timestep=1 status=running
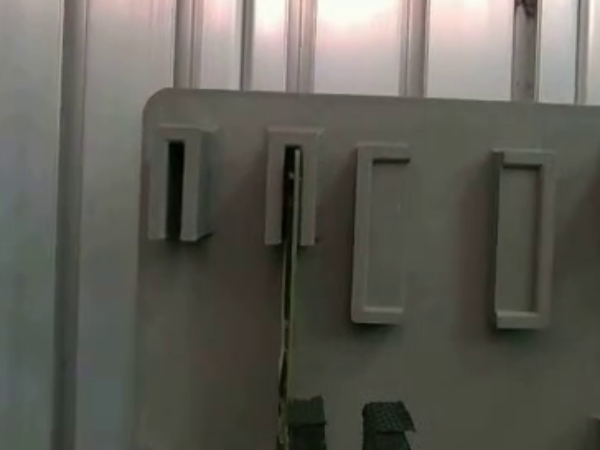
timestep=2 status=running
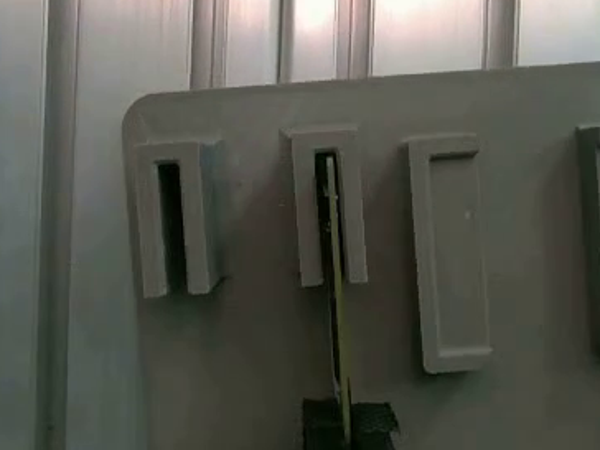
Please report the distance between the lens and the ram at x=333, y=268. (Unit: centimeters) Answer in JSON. {"value_cm": 16}
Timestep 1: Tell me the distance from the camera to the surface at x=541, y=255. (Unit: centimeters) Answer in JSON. {"value_cm": 21}
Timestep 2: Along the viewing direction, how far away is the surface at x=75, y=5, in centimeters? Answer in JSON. {"value_cm": 18}
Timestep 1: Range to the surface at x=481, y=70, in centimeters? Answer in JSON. {"value_cm": 23}
